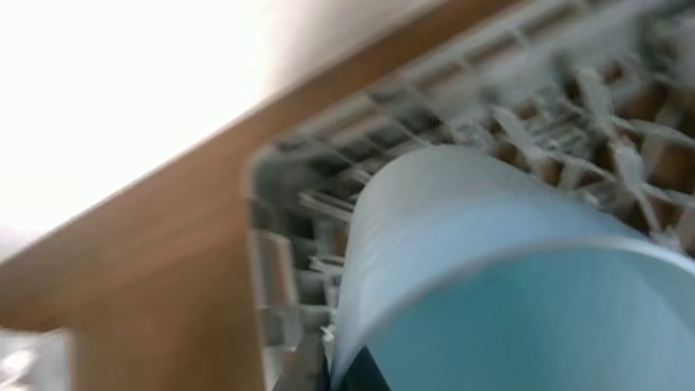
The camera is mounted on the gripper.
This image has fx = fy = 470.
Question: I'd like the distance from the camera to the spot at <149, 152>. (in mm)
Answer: The spot at <149, 152> sits about 621 mm away.

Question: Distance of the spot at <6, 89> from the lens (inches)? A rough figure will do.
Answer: I'd say 18 in.

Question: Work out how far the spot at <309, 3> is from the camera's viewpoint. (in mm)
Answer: 437 mm or so.

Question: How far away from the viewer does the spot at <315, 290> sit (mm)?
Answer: Maybe 415 mm.

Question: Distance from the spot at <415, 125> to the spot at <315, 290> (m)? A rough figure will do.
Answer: 0.17 m

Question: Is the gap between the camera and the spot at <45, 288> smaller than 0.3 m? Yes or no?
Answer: no

